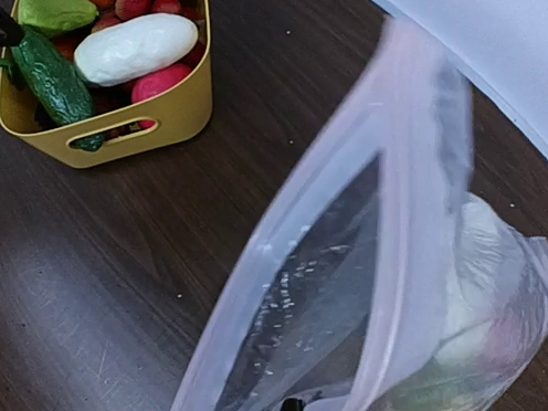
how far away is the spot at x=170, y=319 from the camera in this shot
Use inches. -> 13.2 in
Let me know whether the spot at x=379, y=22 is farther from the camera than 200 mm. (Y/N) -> Y
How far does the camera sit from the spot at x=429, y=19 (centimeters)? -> 43.5 cm
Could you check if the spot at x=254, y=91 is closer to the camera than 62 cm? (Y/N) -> Y
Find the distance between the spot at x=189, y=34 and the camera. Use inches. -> 11.9 in
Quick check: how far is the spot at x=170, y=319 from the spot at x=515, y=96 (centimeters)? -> 49.0 cm
